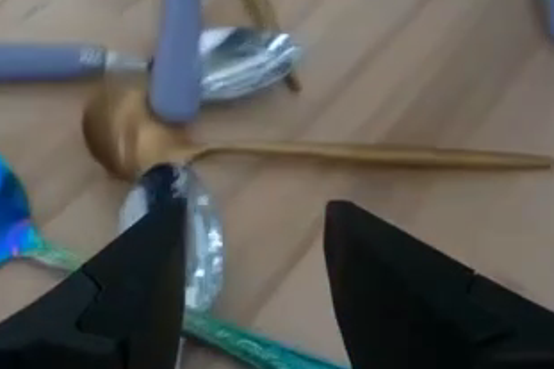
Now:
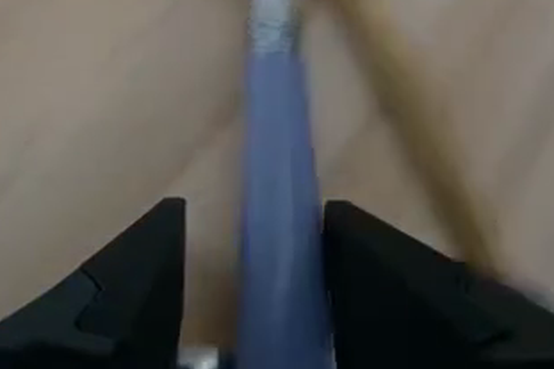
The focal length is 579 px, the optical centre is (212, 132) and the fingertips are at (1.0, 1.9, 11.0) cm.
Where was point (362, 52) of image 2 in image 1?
out of view
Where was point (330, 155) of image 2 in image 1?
[209, 1]
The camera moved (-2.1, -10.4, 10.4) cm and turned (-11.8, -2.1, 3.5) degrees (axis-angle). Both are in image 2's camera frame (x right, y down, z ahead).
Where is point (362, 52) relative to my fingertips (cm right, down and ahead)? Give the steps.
Match in image 1: out of view, so can't triangulate
Depth: about 12.4 cm
Right of the camera = (x - centre x) * depth / focal length = (362 - 212) * 12.4 / 579 = 3.2 cm
Down from the camera = (y - centre y) * depth / focal length = (52 - 132) * 12.4 / 579 = -1.7 cm
From the fingertips = (right, down, depth) - fingertips = (3.2, -1.7, 12.4) - (1.0, 1.9, 11.0) = (2.2, -3.6, 1.4) cm
Would the fingertips close on that exact spot? no
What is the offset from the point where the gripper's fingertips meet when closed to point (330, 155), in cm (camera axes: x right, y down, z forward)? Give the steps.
Match in image 1: (209, 1)
Lens distortion: small
With the camera's turn undone = (209, 1) rotated by (11.8, 2.1, -3.5) degrees = (218, -133)
Disparity in y = -133 - 155 = -288 px
Pixels from centre = -133 - 132 = -265 px
Depth = (focal length * move down - pixels from centre * move ahead) / disparity = (579 * (-10.4) - (-265) * 10.4) / (-288) = (-6021.6 - (-2756)) / (-288) = -3265.6 / (-288) = 11.3 cm
Right of the camera = (x - centre x) * depth / focal length = (330 - 212) * 11.3 / 579 = 2.3 cm
Down from the camera = (y - centre y) * depth / focal length = (155 - 132) * 11.3 / 579 = 0.4 cm
From the fingertips = (right, down, depth) - fingertips = (2.3, 0.4, 11.3) - (1.0, 1.9, 11.0) = (1.3, -1.5, 0.3) cm
Would the fingertips close on that exact spot? maybe
